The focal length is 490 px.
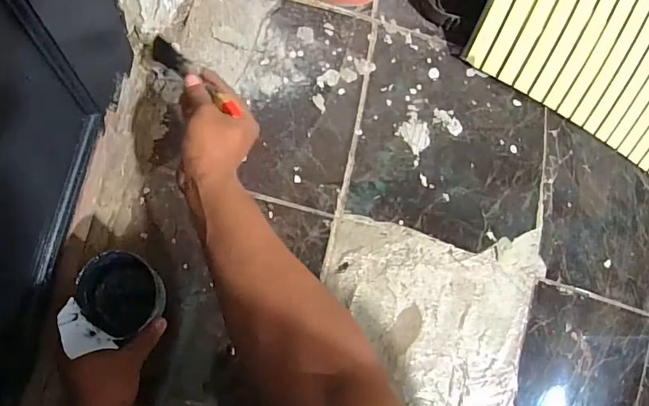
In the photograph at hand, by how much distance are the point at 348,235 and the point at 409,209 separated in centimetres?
9.3

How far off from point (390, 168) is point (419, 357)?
0.816 ft

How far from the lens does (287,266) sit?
0.416 m

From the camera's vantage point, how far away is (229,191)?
0.458 metres

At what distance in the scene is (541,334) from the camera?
655 mm

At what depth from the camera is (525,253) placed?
0.674m

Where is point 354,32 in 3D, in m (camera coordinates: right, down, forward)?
(0.054, -0.246, 0.696)

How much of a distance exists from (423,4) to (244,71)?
310 mm

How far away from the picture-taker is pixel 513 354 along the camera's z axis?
641 millimetres

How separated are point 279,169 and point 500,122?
1.138 feet

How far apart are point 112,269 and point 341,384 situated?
0.318 meters

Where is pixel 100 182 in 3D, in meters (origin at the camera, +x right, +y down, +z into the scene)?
(-0.280, -0.027, 0.572)

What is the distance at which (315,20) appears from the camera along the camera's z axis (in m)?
0.689

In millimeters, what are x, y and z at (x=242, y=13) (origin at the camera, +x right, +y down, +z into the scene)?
(-106, -274, 670)

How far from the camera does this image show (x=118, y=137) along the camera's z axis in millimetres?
596

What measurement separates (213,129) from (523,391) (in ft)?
1.826

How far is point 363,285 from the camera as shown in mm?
623

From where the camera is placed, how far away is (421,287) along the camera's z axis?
2.086 ft
